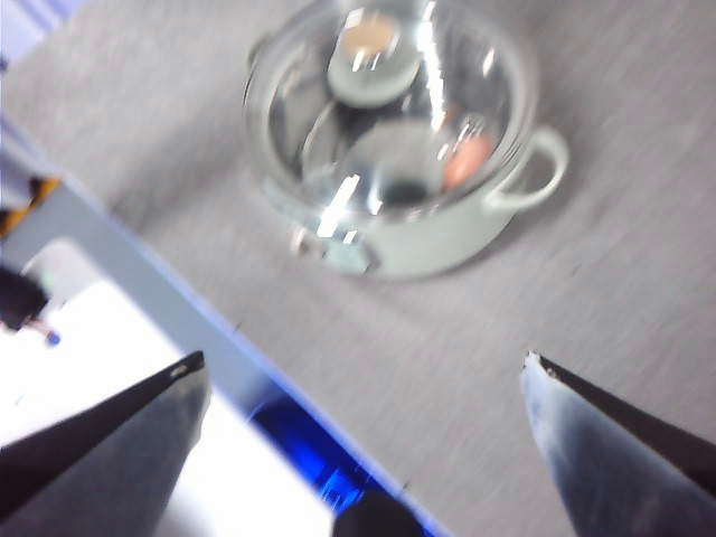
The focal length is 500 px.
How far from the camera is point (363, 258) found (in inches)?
16.88

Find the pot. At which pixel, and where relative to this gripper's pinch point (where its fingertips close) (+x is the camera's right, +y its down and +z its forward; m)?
(404, 144), offset (0.040, -0.156, 0.402)

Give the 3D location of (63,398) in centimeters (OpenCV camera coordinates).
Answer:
(-32.3, 14.1, 54.0)

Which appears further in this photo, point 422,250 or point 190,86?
point 190,86

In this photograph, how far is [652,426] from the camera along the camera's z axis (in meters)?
0.09

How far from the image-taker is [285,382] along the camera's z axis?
479 millimetres

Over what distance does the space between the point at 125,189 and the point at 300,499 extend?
1.318 ft

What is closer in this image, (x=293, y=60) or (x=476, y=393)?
(x=476, y=393)

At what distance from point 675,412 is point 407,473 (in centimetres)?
22.2

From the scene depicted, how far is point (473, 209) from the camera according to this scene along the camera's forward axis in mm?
386

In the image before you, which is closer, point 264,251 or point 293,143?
point 293,143

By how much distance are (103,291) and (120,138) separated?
192 mm

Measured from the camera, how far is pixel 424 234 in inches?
15.36

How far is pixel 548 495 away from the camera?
0.40 m

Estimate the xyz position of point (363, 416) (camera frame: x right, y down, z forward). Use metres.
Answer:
(-0.003, 0.134, 0.451)

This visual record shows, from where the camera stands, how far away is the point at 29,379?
553 millimetres

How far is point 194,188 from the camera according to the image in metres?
0.58

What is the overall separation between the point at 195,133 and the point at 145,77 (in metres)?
0.13
